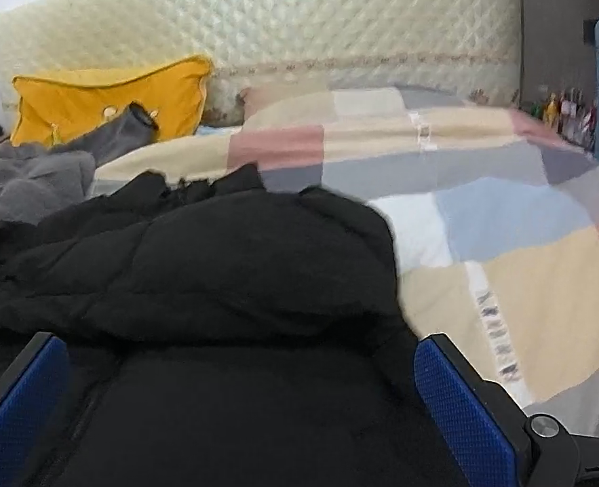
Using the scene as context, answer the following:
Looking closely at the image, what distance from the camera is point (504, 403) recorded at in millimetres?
83

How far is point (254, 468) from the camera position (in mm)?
240

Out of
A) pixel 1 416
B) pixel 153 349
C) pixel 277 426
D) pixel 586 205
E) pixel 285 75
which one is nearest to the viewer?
pixel 1 416

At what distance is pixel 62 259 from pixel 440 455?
40.3cm

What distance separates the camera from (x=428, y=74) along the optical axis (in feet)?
3.651

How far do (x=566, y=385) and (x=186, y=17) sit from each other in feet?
3.936

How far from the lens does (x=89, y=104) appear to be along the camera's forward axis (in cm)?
101.0

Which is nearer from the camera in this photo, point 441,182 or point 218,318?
point 218,318

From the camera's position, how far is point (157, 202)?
0.547m

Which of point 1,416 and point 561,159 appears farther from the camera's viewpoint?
point 561,159

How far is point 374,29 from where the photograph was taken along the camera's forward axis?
3.461ft

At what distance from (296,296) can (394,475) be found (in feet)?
0.535

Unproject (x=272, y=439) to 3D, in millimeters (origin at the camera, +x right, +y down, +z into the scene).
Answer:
(-15, 134, 263)

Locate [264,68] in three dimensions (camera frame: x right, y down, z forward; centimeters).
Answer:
(-9.0, -49.4, 110.6)

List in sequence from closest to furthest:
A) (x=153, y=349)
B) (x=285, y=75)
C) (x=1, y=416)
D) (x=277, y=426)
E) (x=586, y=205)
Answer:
(x=1, y=416), (x=277, y=426), (x=153, y=349), (x=586, y=205), (x=285, y=75)

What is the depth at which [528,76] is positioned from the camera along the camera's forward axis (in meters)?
1.128

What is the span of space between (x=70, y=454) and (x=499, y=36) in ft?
4.485

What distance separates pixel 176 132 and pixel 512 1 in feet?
3.546

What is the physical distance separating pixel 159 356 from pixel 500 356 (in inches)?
12.47

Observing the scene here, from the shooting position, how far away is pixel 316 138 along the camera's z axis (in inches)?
31.74

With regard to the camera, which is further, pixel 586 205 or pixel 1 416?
pixel 586 205

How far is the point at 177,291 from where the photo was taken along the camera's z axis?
347mm

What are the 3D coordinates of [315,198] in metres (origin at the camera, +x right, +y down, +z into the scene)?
(0.017, -0.047, 0.435)
